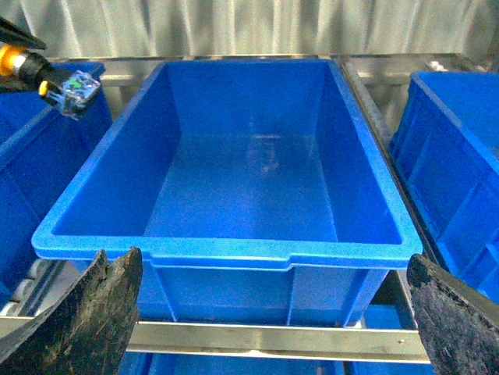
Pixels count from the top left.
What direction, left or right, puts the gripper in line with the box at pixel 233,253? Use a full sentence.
In this image, the box at pixel 233,253 sits on the gripper's left.

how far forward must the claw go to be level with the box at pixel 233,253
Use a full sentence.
Ignoring sideways offset, the box at pixel 233,253 is ahead of the fingertips along the gripper's pointing direction by 12.3 cm.

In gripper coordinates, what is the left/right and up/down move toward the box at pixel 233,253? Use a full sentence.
To line the gripper up with the box at pixel 233,253 in its own frame, it should move 2.2 cm to the left and 10.5 cm down.

